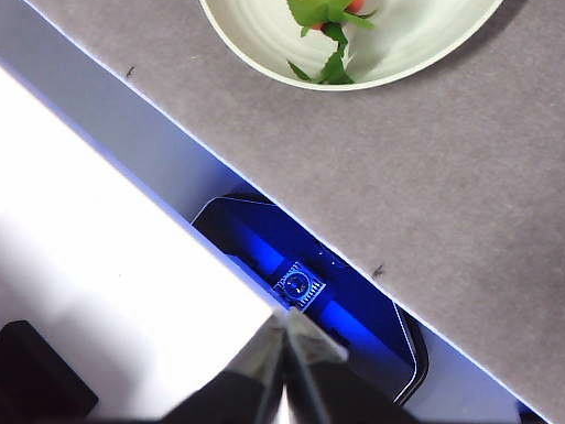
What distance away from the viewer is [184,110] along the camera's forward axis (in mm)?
339

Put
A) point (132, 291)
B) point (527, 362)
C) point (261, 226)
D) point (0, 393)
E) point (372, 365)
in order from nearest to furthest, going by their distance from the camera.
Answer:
point (527, 362)
point (132, 291)
point (0, 393)
point (372, 365)
point (261, 226)

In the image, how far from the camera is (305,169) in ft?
1.028

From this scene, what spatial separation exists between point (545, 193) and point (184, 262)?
8.85 inches

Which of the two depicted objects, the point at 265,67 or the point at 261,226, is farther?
the point at 261,226

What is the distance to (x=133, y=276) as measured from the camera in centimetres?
34.7

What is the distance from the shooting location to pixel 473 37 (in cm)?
29.1

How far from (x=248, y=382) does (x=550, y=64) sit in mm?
268

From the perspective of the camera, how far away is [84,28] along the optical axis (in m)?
0.364

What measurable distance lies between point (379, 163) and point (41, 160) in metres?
0.249

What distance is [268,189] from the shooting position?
1.046ft

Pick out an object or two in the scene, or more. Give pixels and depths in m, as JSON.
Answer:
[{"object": "white ledge", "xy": [69, 242], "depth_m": 0.364}, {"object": "plate", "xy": [410, 32], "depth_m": 0.300}]

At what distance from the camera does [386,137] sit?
301 mm

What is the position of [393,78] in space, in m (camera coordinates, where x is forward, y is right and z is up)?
(0.284, 0.063, 0.075)

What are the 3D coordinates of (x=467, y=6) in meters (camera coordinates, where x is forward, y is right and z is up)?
(0.281, 0.103, 0.114)

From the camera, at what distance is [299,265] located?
0.932 metres

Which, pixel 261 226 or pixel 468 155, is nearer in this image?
pixel 468 155

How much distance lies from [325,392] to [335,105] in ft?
0.808
